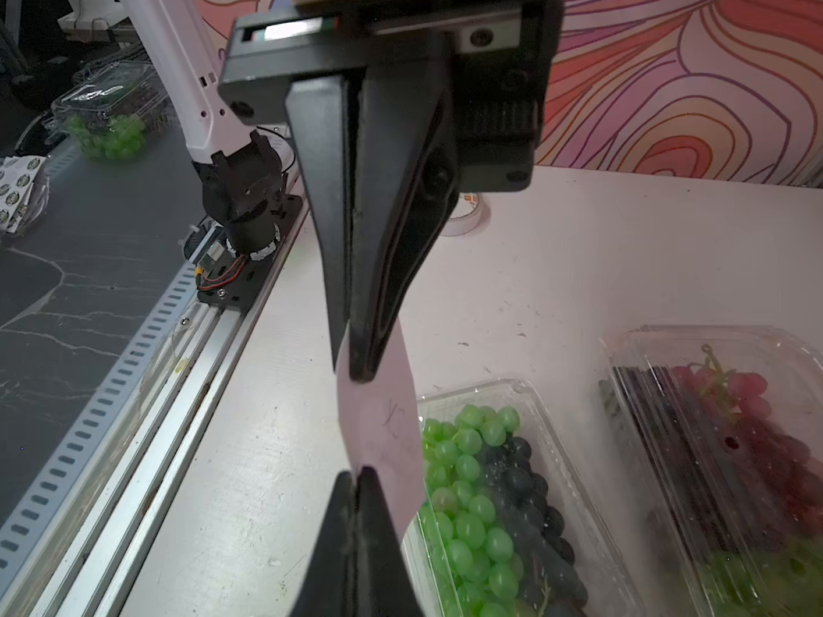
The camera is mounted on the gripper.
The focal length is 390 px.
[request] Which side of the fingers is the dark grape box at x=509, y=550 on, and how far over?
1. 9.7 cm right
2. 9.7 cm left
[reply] 1.
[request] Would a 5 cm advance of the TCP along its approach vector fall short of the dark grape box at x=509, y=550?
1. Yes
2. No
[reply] 1.
